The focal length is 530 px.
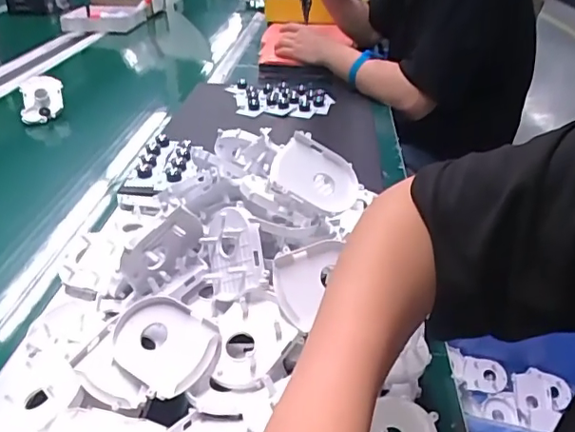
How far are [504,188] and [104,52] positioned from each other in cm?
145.9

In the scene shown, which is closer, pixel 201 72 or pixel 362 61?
pixel 362 61

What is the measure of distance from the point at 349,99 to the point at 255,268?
634mm

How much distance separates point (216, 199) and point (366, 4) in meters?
0.92

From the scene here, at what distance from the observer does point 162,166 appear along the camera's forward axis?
77.6 centimetres

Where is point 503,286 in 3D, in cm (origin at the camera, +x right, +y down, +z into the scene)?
(12.2, 4.0, 30.2)

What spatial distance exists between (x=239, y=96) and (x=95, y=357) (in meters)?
0.70

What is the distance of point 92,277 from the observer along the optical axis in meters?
0.54

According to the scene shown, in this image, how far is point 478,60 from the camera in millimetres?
1020

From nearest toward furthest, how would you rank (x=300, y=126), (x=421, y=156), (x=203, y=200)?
1. (x=203, y=200)
2. (x=300, y=126)
3. (x=421, y=156)

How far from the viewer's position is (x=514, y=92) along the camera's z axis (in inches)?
42.56

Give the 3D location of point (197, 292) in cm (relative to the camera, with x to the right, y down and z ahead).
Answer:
(-8.6, 7.3, 51.0)

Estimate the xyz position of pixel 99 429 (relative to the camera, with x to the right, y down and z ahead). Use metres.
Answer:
(-0.134, 0.152, 0.380)

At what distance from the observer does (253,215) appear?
485mm

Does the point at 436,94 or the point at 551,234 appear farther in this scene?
the point at 436,94

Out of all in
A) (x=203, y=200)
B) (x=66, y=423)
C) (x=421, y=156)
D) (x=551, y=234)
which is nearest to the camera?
(x=551, y=234)

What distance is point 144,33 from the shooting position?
1.67 metres

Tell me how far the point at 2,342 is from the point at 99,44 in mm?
1097

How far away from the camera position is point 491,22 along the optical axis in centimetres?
99.9

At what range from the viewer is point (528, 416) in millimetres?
897

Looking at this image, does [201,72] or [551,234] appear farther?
[201,72]

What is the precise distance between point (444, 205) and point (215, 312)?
23.6cm

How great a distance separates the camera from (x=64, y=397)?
1.311ft
